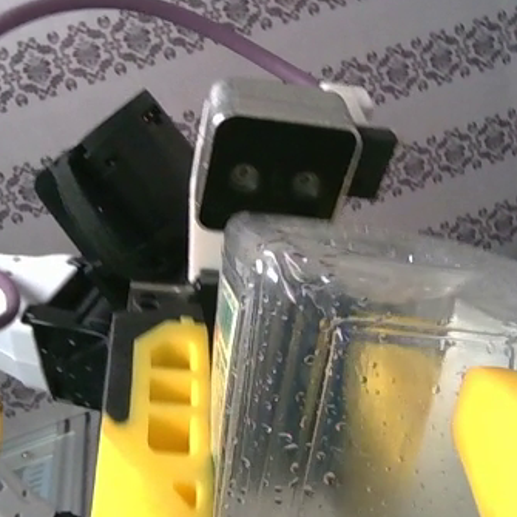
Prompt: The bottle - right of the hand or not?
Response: yes

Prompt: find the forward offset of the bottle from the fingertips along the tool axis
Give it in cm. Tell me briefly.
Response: Approximately 2.0 centimetres.

